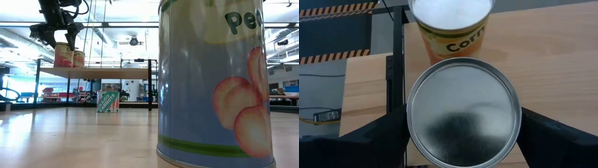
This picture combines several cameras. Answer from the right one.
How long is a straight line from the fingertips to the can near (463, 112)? 2.2 cm
